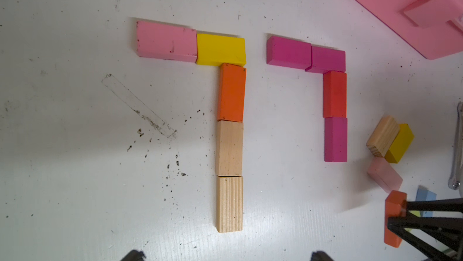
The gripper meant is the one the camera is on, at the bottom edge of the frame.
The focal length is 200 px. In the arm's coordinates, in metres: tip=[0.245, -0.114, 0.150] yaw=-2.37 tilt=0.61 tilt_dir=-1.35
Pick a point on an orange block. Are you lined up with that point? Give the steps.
Orange block: pixel (232, 73)
Spot straight below the gripper: (186, 201)
Error right in the picture ≈ 0.048 m
Error up in the picture ≈ 0.136 m
Picture right, in the arm's axes = (cos(yaw), sin(yaw)) = (cos(-2.37), sin(-2.37)) = (-0.717, -0.697)
Picture up, in the arm's axes = (-sin(yaw), cos(yaw)) = (0.697, -0.717)
Move = error right · picture right + error up · picture up = 0.048 · (-0.717, -0.697) + 0.136 · (0.697, -0.717) = (0.060, -0.131) m
New position = tip + move = (0.245, -0.114) + (0.060, -0.131) = (0.305, -0.245) m
Distance to move = √(0.060² + (-0.131)²) = 0.144 m
Lined up (within 0.02 m)? 0.144 ≥ 0.02, so no
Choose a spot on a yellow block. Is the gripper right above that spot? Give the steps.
Yellow block: pixel (220, 49)
Spot straight below the gripper: (186, 201)
Error right in the picture ≈ 0.033 m
Error up in the picture ≈ 0.160 m
Picture right, in the arm's axes = (cos(yaw), sin(yaw)) = (cos(-2.37), sin(-2.37)) = (-0.717, -0.697)
Picture up, in the arm's axes = (-sin(yaw), cos(yaw)) = (0.697, -0.717)
Move = error right · picture right + error up · picture up = 0.033 · (-0.717, -0.697) + 0.160 · (0.697, -0.717) = (0.088, -0.138) m
New position = tip + move = (0.245, -0.114) + (0.088, -0.138) = (0.333, -0.252) m
Distance to move = √(0.088² + (-0.138)²) = 0.164 m
Lined up (within 0.02 m)? 0.164 ≥ 0.02, so no
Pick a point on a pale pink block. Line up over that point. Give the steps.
Pale pink block: pixel (164, 41)
Spot straight below the gripper: (186, 201)
Error right in the picture ≈ -0.028 m
Error up in the picture ≈ 0.158 m
Picture right, in the arm's axes = (cos(yaw), sin(yaw)) = (cos(-2.37), sin(-2.37)) = (-0.717, -0.697)
Picture up, in the arm's axes = (-sin(yaw), cos(yaw)) = (0.697, -0.717)
Move = error right · picture right + error up · picture up = -0.028 · (-0.717, -0.697) + 0.158 · (0.697, -0.717) = (0.130, -0.094) m
New position = tip + move = (0.245, -0.114) + (0.130, -0.094) = (0.375, -0.208) m
Distance to move = √(0.130² + (-0.094)²) = 0.160 m
Lined up already (within 0.02 m)? 0.160 ≥ 0.02, so no
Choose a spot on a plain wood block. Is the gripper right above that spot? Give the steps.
Plain wood block: pixel (228, 129)
Spot straight below the gripper: (186, 201)
Error right in the picture ≈ 0.043 m
Error up in the picture ≈ 0.076 m
Picture right, in the arm's axes = (cos(yaw), sin(yaw)) = (cos(-2.37), sin(-2.37)) = (-0.717, -0.697)
Picture up, in the arm's axes = (-sin(yaw), cos(yaw)) = (0.697, -0.717)
Move = error right · picture right + error up · picture up = 0.043 · (-0.717, -0.697) + 0.076 · (0.697, -0.717) = (0.022, -0.084) m
New position = tip + move = (0.245, -0.114) + (0.022, -0.084) = (0.267, -0.198) m
Distance to move = √(0.022² + (-0.084)²) = 0.087 m
Lined up (within 0.02 m)? 0.087 ≥ 0.02, so no
